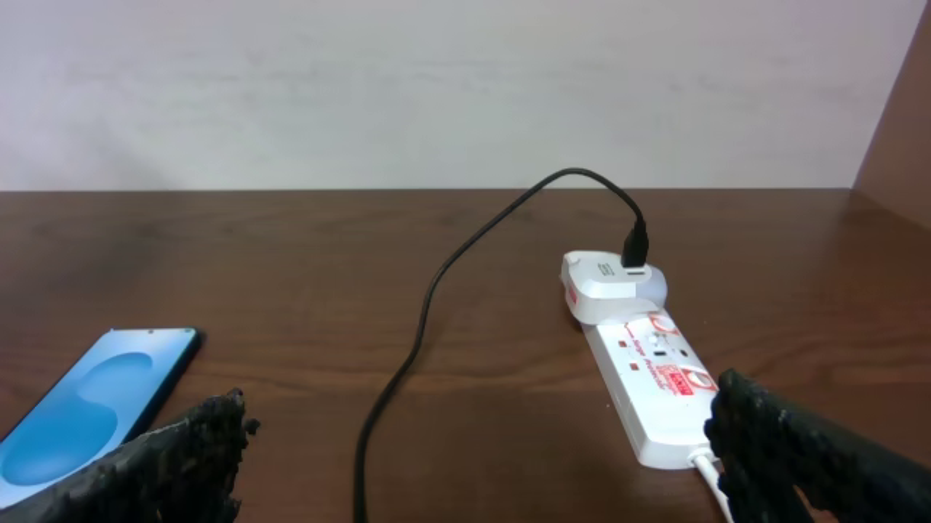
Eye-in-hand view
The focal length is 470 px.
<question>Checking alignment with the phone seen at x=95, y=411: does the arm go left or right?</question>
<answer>left</answer>
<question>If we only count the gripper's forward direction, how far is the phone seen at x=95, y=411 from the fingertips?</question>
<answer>15.1 cm</answer>
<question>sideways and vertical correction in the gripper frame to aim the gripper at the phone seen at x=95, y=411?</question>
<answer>22.8 cm to the left, 13.5 cm down</answer>
